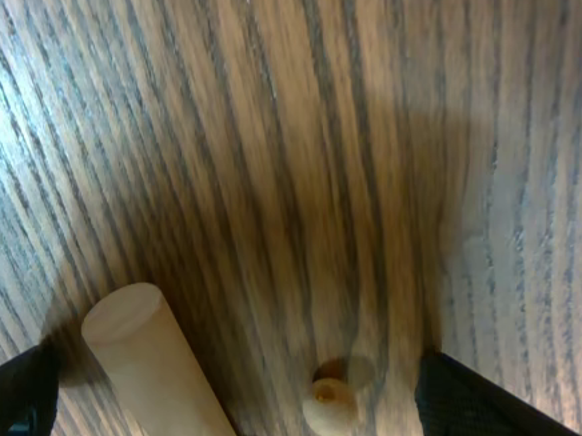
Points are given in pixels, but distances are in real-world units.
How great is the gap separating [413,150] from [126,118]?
5.0 cm

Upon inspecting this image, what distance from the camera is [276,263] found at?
8.5cm

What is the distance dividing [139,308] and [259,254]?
24mm

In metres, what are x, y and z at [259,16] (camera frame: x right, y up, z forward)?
(-0.005, 0.031, 0.066)

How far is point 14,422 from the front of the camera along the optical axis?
0.073 meters

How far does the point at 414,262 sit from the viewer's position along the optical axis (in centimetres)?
8.7

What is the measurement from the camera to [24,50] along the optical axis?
6.4 centimetres

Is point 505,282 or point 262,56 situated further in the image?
point 505,282

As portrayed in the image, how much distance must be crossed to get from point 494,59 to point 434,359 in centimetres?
5.8

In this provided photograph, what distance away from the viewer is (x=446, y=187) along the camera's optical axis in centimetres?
8.1

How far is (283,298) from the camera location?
0.088m

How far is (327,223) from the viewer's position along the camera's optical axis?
0.082 meters

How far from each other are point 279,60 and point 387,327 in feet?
0.190

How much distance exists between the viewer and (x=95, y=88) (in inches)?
2.67

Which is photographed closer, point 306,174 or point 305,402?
point 306,174

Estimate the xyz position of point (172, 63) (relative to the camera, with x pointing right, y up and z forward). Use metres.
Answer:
(-0.019, 0.025, 0.068)

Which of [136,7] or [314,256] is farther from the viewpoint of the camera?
[314,256]

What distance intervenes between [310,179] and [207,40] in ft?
0.095

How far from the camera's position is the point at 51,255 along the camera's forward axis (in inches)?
3.14

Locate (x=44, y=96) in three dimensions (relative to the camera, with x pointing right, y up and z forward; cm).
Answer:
(-4.1, 2.0, 6.7)
